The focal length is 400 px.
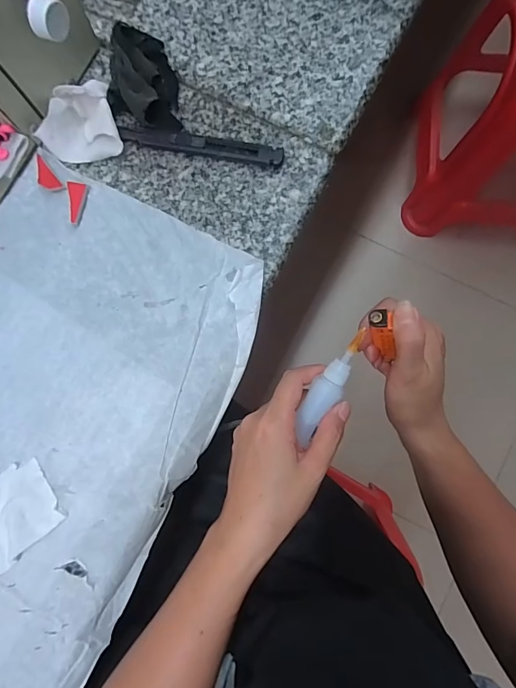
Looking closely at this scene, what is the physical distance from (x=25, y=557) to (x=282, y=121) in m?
0.393

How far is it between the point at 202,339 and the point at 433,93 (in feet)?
3.355

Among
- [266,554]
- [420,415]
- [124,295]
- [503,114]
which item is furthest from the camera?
[503,114]

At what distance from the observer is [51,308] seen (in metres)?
0.313

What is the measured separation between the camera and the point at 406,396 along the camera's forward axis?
271 mm

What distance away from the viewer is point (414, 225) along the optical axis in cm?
107.0

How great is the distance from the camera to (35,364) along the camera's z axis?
0.306 metres

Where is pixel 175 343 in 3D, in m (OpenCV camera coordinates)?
(-0.063, 0.000, 0.303)

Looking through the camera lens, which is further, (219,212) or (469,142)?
(469,142)

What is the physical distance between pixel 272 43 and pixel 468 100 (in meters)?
1.086

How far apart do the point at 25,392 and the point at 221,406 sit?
151 millimetres

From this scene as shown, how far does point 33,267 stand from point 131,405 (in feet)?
0.455

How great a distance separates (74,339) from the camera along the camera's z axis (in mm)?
308

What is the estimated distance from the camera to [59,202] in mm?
324

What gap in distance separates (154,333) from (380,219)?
938 mm

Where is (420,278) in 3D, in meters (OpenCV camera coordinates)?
(0.449, -0.182, 1.103)

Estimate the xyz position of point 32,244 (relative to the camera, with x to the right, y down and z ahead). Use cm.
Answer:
(-18.3, -8.1, 32.2)

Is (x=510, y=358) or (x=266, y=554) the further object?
(x=510, y=358)

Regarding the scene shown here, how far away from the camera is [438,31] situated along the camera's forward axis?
1.036 meters

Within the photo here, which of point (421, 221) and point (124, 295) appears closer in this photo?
point (124, 295)

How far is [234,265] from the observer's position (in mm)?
312

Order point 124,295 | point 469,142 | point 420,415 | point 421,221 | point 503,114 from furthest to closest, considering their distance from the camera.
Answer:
point 421,221
point 469,142
point 503,114
point 124,295
point 420,415

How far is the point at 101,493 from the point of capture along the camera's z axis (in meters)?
0.293
